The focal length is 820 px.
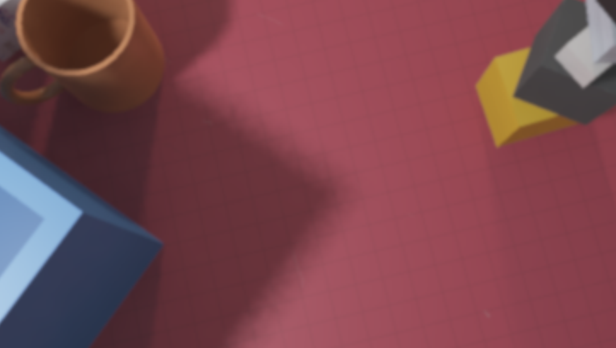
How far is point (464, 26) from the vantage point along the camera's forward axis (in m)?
0.661

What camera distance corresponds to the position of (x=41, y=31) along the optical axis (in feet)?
1.955

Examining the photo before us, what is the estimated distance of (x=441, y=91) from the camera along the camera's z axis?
0.653 meters

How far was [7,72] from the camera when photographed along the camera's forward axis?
22.28 inches

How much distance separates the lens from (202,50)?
66.2 cm
